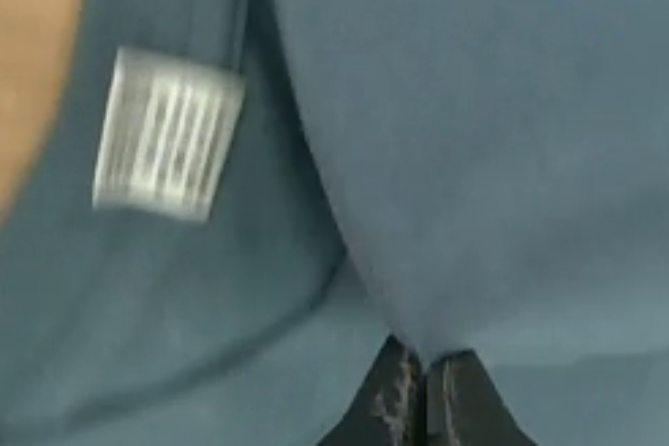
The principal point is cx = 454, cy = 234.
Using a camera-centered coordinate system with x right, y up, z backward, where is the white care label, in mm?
-57, 25, -213
